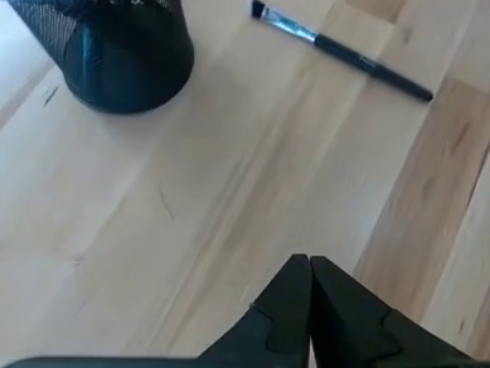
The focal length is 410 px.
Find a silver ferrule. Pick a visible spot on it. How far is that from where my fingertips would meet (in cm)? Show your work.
Where the fingertips would meet: pixel (315, 279), depth ≈ 11.0 cm
Silver ferrule: pixel (272, 18), depth ≈ 27.0 cm
Forward = object depth - fingertip depth = 27.0 - 11.0 = 16.0 cm
Right of the fingertips ≈ -1.3 cm
Down from the fingertips ≈ -14.5 cm
Total distance = sqrt(forward^2 + right^2 + down^2) = sqrt(16.0^2 + (-1.3)^2 + (-14.5)^2) = 21.6 cm
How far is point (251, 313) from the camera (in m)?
0.072
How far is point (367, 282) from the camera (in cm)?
22.1
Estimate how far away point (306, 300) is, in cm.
7.8
